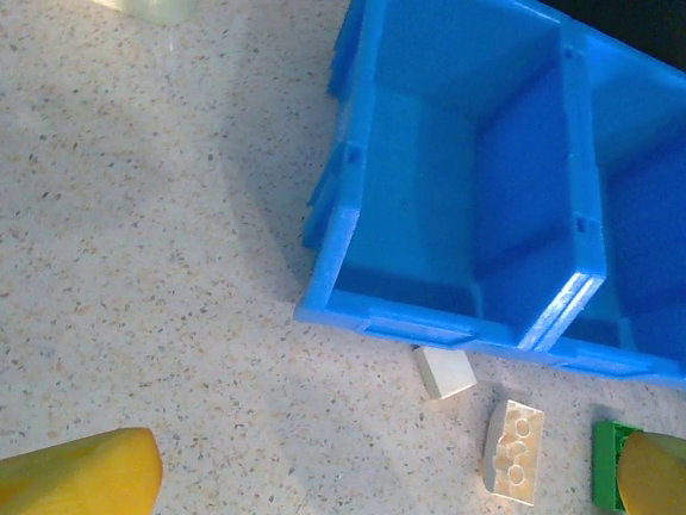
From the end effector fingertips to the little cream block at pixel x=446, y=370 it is two hundred thirty-six millimetres.
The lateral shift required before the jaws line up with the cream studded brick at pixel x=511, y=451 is eighty-six millimetres to the right.
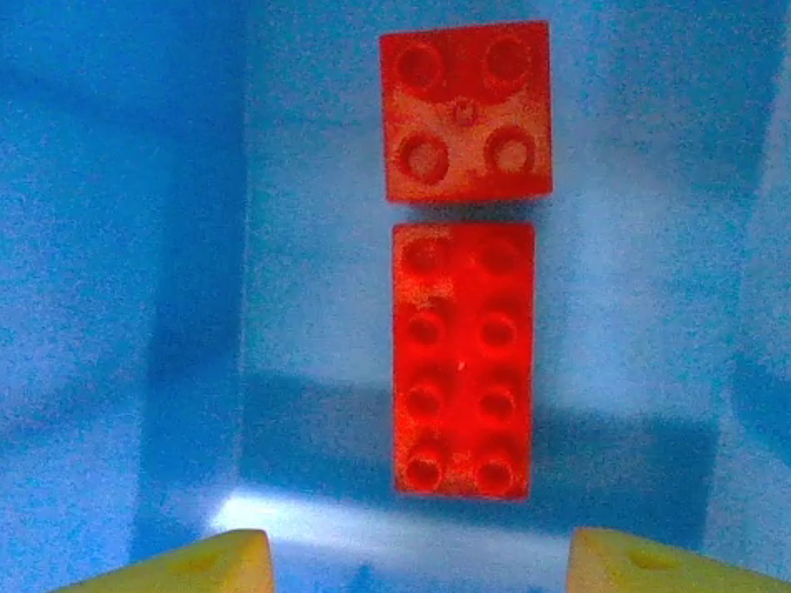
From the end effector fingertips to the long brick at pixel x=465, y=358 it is sixty millimetres.
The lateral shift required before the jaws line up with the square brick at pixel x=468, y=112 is nine millimetres to the right.
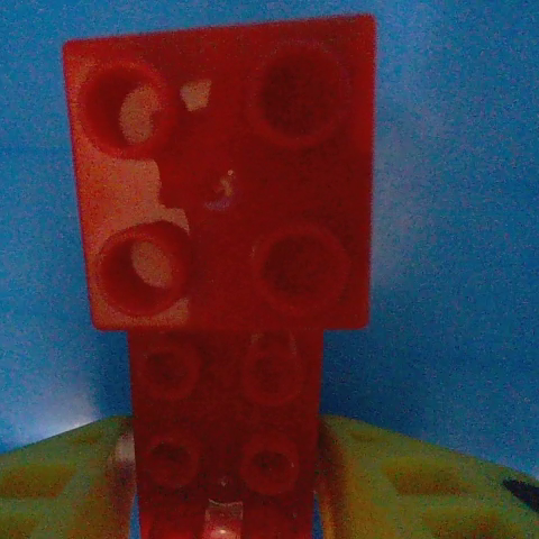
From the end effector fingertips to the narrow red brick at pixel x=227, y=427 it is twenty-three millimetres.
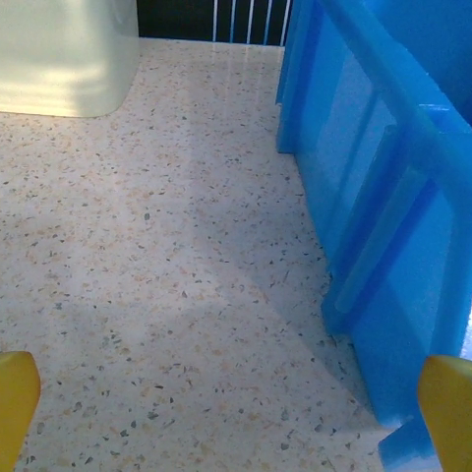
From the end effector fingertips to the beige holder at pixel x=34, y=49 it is two hundred sixty millimetres.
